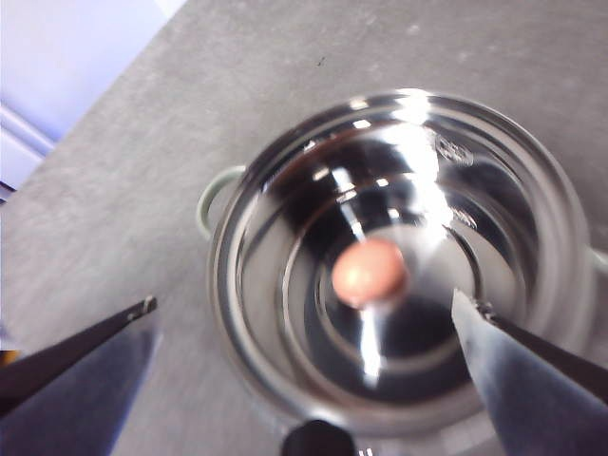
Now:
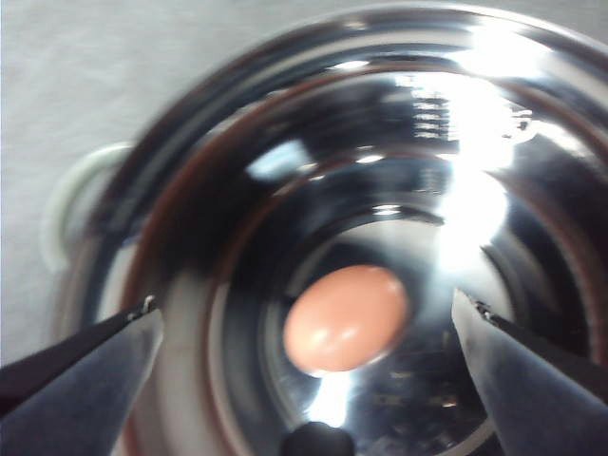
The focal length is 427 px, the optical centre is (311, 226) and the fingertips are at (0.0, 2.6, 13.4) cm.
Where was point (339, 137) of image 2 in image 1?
[363, 168]
